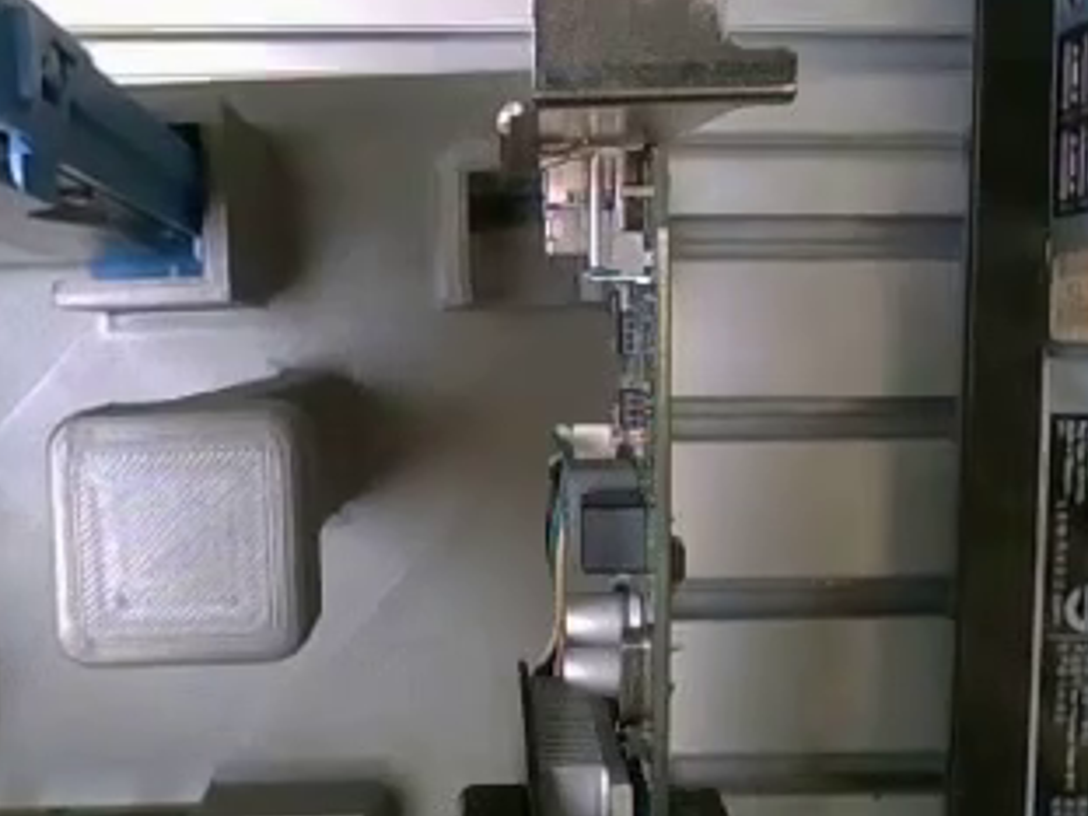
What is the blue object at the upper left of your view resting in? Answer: The blue object is resting in a grey holder.
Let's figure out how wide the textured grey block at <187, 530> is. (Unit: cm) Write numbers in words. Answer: three centimetres
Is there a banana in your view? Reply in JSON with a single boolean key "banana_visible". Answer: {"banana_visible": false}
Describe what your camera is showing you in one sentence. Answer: A circuit board with a metal bracket, capacitors and a finned heatsink stands edge-on beside a row of pale slats, with a rounded grey block and a blue object in a grey holder to the left.
